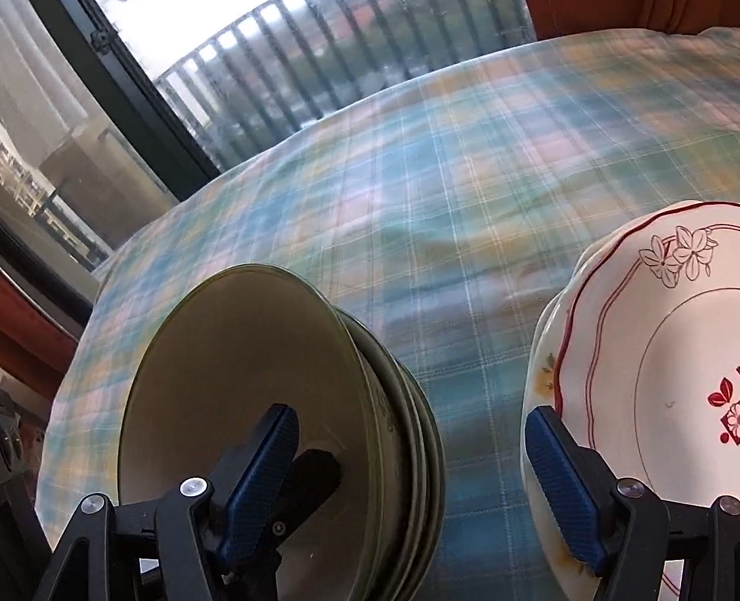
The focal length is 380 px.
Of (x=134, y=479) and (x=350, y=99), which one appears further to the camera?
(x=350, y=99)

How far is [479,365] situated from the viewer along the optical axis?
18.2cm

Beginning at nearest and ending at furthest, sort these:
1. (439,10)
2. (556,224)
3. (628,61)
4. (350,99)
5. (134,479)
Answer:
1. (134,479)
2. (556,224)
3. (628,61)
4. (439,10)
5. (350,99)

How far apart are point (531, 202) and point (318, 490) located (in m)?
0.214

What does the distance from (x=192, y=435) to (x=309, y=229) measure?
8.52 inches

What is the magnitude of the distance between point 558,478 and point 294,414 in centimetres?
7.7

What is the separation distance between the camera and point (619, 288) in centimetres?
12.0

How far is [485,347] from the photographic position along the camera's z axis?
186 mm

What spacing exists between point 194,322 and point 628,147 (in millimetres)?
305

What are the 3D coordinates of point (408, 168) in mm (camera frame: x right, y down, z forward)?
(32, -116, 317)

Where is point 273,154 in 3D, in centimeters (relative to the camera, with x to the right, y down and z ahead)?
(-13.4, -19.7, 47.4)

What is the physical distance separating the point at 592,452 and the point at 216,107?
7.677ft

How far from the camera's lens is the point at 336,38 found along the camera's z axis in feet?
5.219

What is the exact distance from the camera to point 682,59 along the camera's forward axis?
0.851ft

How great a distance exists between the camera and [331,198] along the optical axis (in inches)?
13.45

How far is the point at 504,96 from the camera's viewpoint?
1.092 feet

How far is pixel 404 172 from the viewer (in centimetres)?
31.5

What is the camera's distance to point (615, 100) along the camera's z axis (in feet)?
0.856

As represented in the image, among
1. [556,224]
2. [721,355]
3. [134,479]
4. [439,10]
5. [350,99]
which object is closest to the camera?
[721,355]

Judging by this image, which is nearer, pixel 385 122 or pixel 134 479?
pixel 134 479

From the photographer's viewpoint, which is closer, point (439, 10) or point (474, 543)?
point (474, 543)

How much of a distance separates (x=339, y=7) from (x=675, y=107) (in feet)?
5.956

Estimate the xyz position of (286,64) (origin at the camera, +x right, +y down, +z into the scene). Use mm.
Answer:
(-479, -1255, 1707)
